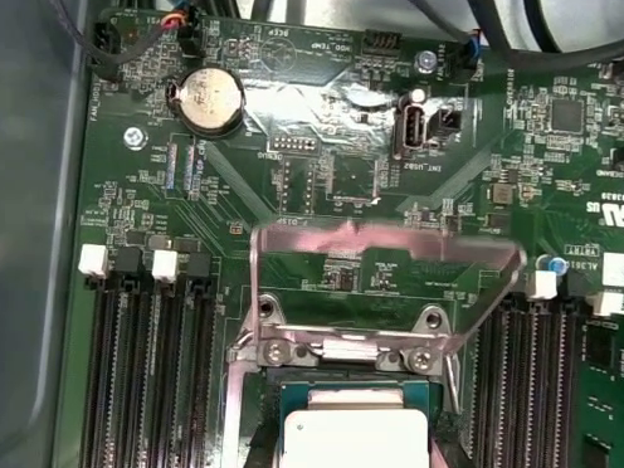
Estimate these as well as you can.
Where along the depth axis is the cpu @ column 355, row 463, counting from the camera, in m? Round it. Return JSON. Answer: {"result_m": 0.14}
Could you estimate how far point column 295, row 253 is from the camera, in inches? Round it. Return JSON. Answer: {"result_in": 6}
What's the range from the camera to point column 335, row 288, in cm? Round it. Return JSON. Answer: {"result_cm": 17}
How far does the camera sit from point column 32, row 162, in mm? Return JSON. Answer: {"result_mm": 138}
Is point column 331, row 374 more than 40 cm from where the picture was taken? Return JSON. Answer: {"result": false}
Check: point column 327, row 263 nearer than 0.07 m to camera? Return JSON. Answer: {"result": false}
